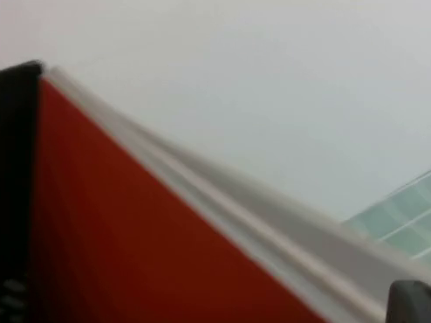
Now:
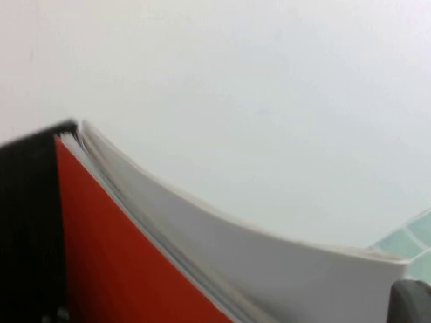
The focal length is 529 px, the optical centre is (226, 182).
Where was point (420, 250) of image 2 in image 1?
[401, 223]
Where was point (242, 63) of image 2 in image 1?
[232, 8]
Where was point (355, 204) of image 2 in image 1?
[340, 174]
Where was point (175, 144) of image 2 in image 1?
[155, 98]
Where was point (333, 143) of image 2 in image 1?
[323, 107]
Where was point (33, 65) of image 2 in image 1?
out of view
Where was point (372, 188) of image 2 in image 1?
[358, 158]
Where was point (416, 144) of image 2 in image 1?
[406, 112]
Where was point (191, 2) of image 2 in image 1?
out of view
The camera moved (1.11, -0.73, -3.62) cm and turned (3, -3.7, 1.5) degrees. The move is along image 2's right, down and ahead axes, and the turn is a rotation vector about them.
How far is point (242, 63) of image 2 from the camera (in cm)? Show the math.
Match in image 1: (232, 8)
Lens distortion: small
With the camera's turn undone = (232, 8) rotated by (-3, 3.7, -1.5) degrees = (262, 37)
Disparity in y = 37 - 63 = -26 px
Pixels from centre = 37 - 182 = -145 px
Depth = (focal length × move down - pixels from centre × move ahead) / disparity = (529 × (-0.73) - (-145) × (-3.62)) / (-26) = (-386.17 - 524.9) / (-26) = -911.07 / (-26) = 35.0 cm
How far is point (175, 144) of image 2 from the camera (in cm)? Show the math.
Match in image 1: (155, 98)
Lens distortion: small
With the camera's turn undone = (155, 98) rotated by (-3, 3.7, -1.5) degrees = (188, 128)
Disparity in y = 128 - 144 = -16 px
Pixels from centre = 128 - 182 = -54 px
Depth = (focal length × move down - pixels from centre × move ahead) / disparity = (529 × (-0.73) - (-54) × (-3.62)) / (-16) = (-386.17 - 195.48) / (-16) = -581.65 / (-16) = 36.4 cm
